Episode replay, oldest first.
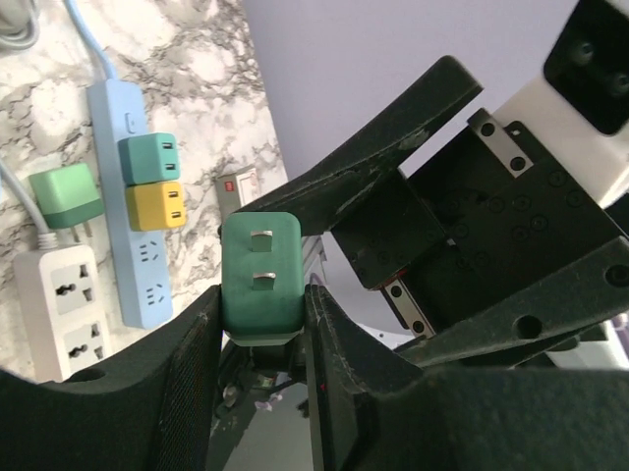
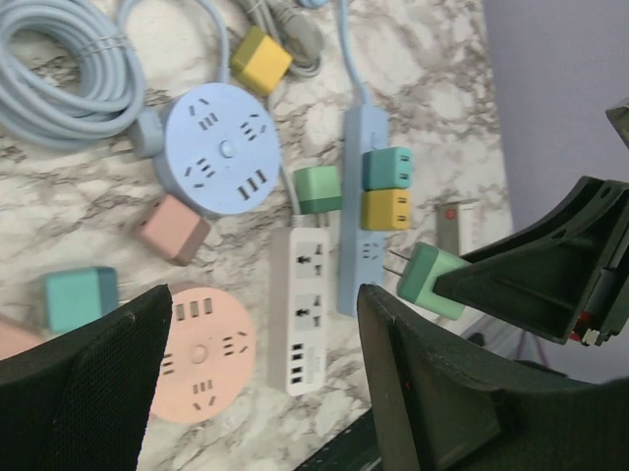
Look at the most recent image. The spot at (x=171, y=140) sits 315 millimetres from the camera.
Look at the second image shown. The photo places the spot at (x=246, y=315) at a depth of 359 millimetres.
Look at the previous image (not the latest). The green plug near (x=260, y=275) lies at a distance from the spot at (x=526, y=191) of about 113 millimetres.
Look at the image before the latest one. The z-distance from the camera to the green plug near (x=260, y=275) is 137 millimetres.
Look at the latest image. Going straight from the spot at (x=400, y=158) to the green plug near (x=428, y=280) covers 166 millimetres.
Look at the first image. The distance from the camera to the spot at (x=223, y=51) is 583 millimetres.
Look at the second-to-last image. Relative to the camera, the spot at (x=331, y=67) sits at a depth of 685 millimetres.
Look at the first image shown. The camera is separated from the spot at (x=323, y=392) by 81 millimetres.
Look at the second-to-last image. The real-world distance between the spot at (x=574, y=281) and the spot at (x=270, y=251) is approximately 104 millimetres.
